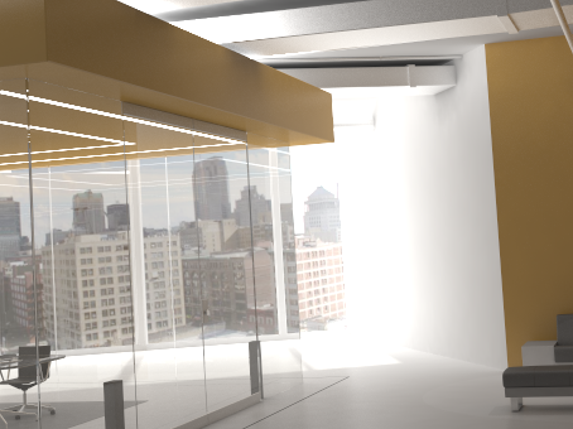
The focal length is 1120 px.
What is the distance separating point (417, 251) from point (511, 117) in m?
4.04

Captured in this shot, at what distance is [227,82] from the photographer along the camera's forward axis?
11.8 meters

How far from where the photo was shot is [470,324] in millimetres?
16577

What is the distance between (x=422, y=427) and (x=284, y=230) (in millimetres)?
4536

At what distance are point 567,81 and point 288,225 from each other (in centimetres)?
426

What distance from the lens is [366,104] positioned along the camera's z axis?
69.4 ft

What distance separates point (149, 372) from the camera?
10.7 m

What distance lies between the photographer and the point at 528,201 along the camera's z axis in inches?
600

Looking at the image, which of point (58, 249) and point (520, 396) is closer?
point (58, 249)

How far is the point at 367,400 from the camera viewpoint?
13.2 m

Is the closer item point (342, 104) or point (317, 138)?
point (317, 138)

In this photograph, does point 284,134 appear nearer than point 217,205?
No

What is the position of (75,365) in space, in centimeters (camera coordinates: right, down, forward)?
(-175, 125, 936)

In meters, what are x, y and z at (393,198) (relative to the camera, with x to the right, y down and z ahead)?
(1.89, -0.28, 19.86)

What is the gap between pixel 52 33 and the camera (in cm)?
830

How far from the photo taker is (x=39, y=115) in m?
9.03

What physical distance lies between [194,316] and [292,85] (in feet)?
11.8

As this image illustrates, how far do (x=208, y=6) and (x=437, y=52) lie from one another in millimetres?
4823

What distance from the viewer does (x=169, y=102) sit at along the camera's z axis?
10785 mm

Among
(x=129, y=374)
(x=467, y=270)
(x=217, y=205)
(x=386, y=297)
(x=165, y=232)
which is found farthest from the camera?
(x=386, y=297)

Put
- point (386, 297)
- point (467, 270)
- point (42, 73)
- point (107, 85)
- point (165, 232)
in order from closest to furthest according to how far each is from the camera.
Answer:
point (42, 73) < point (107, 85) < point (165, 232) < point (467, 270) < point (386, 297)

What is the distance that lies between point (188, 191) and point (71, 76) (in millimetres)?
3198

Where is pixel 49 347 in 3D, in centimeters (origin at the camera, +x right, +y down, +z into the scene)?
(-188, 106, 899)
